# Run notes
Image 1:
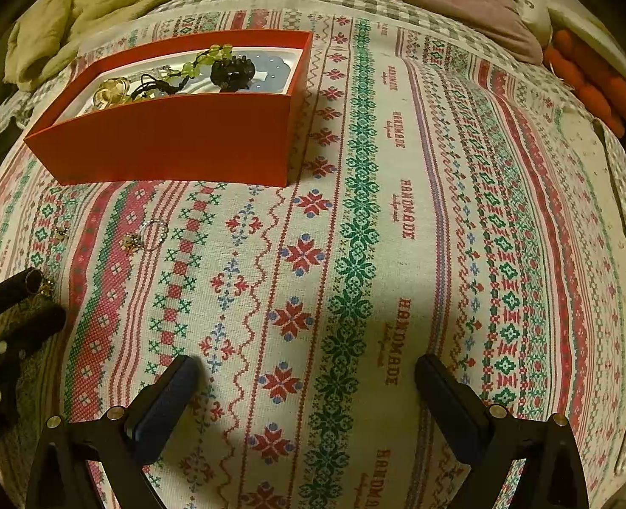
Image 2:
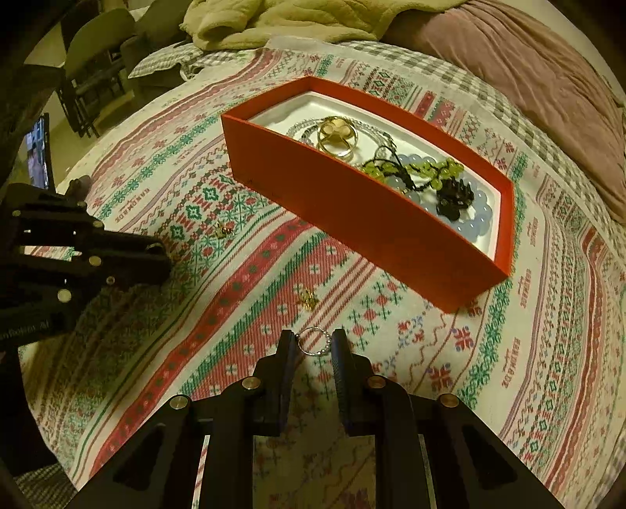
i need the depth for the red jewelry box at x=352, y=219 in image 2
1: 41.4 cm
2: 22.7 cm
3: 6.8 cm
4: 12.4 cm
4: 12.4 cm
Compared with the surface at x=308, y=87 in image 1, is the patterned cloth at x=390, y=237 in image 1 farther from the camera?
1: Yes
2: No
2: No
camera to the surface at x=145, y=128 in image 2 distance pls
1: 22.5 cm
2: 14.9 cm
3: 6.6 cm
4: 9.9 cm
1: 22.5 cm
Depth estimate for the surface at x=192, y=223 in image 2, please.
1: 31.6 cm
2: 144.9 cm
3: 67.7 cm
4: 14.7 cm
4: 14.7 cm
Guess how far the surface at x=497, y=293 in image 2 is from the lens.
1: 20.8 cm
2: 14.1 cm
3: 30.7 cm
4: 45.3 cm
2: 14.1 cm
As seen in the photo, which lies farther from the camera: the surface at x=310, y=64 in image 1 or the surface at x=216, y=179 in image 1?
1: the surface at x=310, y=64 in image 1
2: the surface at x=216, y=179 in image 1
1: the surface at x=310, y=64 in image 1
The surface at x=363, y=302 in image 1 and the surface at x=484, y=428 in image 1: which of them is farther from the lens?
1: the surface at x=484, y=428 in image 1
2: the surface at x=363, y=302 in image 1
2: the surface at x=363, y=302 in image 1
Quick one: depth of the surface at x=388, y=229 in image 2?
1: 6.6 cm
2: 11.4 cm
2: 11.4 cm
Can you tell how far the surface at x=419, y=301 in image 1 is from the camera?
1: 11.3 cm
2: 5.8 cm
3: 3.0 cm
1: 11.3 cm
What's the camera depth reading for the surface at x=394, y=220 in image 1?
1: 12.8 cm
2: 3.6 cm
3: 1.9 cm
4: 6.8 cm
1: 12.8 cm
